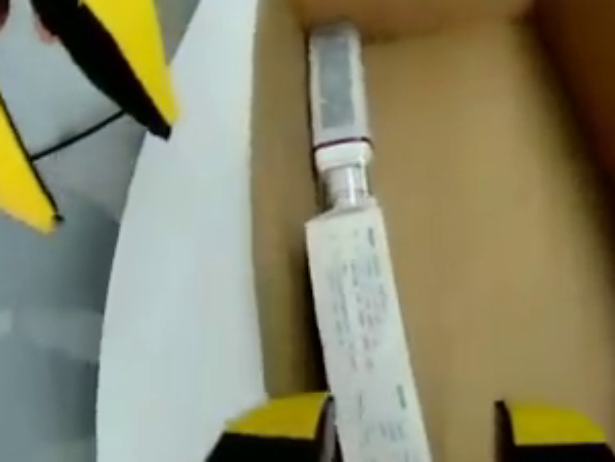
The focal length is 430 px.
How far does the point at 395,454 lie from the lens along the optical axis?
121 millimetres

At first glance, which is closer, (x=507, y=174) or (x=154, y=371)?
(x=507, y=174)

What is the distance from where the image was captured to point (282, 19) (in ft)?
0.645

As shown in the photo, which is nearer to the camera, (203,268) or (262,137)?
(262,137)

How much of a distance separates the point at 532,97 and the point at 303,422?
20.4 centimetres

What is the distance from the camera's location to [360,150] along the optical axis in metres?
0.198

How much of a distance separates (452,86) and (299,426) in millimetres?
197

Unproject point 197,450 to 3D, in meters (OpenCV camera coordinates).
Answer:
(-0.065, 0.116, 0.205)

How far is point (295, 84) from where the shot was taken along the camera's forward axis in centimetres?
20.4

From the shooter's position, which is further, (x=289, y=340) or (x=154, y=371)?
(x=154, y=371)

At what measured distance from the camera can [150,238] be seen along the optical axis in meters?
0.254

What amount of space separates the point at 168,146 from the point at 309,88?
11.0 centimetres

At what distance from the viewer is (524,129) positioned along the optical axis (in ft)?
0.660

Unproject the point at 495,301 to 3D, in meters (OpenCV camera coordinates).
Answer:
(0.084, 0.034, 0.181)

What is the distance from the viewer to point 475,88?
0.217 metres

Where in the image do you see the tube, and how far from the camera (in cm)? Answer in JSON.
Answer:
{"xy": [336, 119], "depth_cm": 20.5}

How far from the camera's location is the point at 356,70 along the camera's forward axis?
0.694 feet
